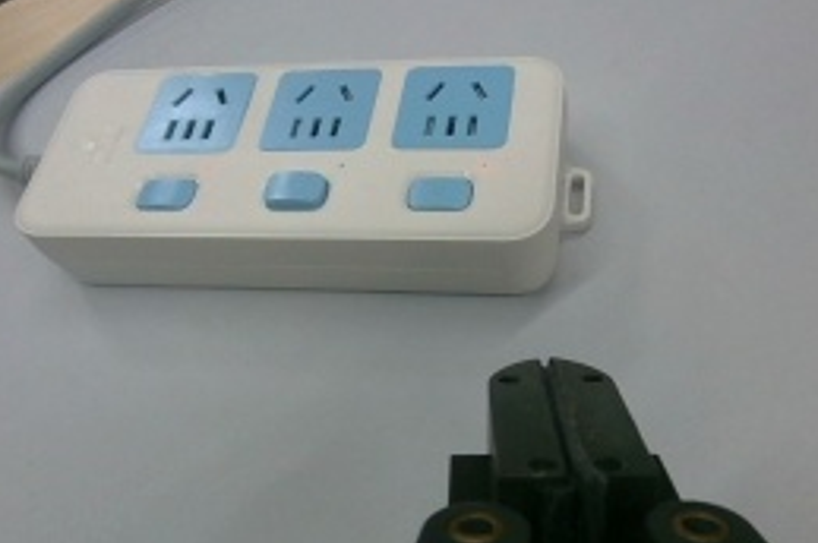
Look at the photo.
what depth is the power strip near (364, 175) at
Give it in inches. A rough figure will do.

The camera is 8 in from the power strip near (364, 175).

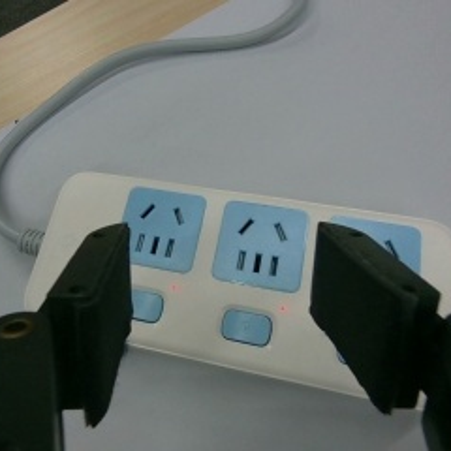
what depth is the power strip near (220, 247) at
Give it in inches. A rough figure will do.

The camera is 6 in from the power strip near (220, 247).

